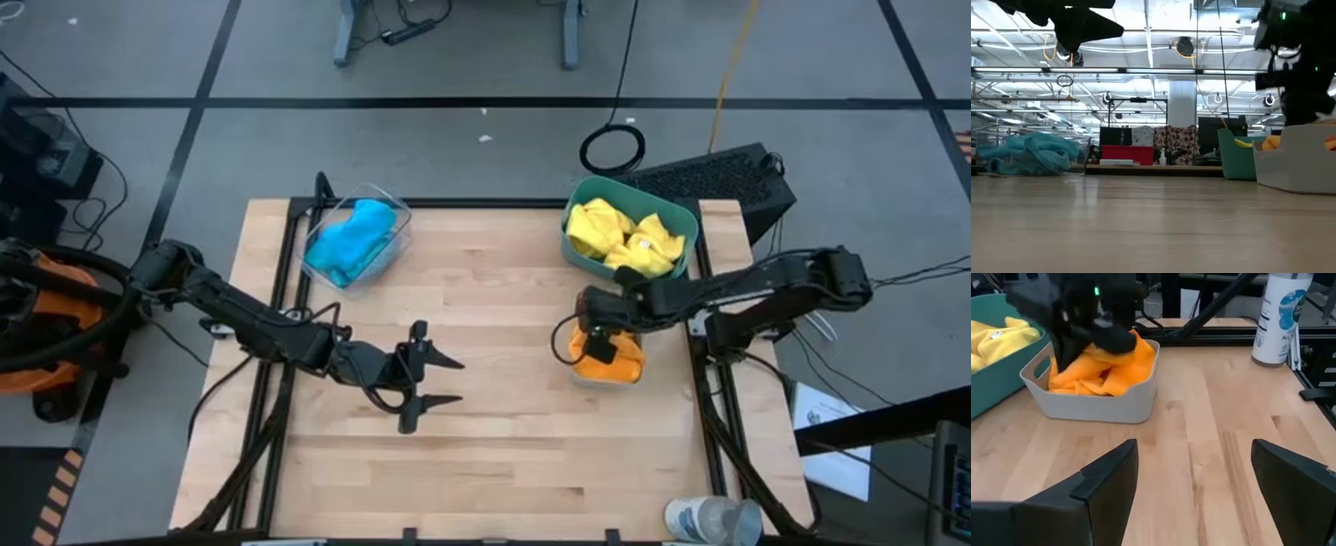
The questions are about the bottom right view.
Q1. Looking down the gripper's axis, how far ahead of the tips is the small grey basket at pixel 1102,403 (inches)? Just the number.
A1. 9.8

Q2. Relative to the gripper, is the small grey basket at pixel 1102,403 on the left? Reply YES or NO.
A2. YES.

